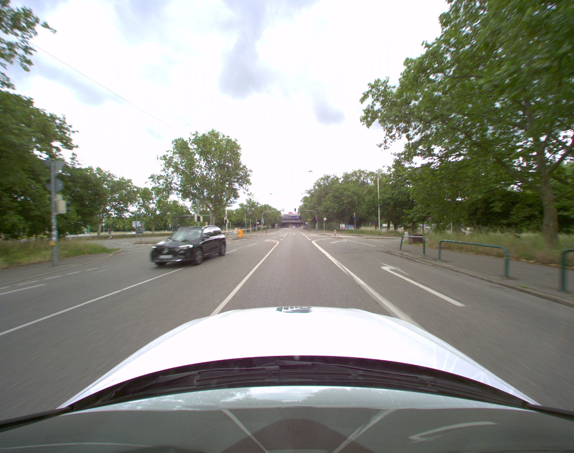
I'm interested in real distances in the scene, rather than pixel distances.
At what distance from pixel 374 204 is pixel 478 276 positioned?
42133mm

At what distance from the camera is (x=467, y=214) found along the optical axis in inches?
810

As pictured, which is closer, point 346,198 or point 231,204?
point 231,204

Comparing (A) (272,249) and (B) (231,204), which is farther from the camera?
(B) (231,204)

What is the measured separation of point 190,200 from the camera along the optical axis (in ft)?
123

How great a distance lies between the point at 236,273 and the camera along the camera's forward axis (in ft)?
23.6

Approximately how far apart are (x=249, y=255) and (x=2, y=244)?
512 inches

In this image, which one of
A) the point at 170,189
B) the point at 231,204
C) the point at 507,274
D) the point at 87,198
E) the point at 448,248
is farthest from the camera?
the point at 231,204

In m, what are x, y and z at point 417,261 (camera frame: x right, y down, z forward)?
(5.37, 1.52, 9.16)

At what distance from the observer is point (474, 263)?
8004 mm

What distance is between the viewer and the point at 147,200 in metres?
54.2

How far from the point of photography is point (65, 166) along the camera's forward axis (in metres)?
9.61

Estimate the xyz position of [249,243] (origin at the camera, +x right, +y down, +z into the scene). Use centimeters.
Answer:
(-394, 171, 2046)

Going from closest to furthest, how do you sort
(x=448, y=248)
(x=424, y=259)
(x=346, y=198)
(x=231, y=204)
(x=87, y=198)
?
1. (x=424, y=259)
2. (x=448, y=248)
3. (x=87, y=198)
4. (x=231, y=204)
5. (x=346, y=198)

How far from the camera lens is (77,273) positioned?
26.9 ft

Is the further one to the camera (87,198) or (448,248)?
(87,198)

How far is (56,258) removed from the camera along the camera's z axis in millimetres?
11530

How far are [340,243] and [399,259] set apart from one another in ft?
28.8

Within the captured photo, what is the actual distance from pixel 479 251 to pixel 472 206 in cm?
1306

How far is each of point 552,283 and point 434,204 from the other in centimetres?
1270

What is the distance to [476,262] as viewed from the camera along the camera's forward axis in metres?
8.09

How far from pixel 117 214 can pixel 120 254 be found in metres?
43.4

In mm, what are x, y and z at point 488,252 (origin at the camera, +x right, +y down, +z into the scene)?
(8844, 1183, 9625)
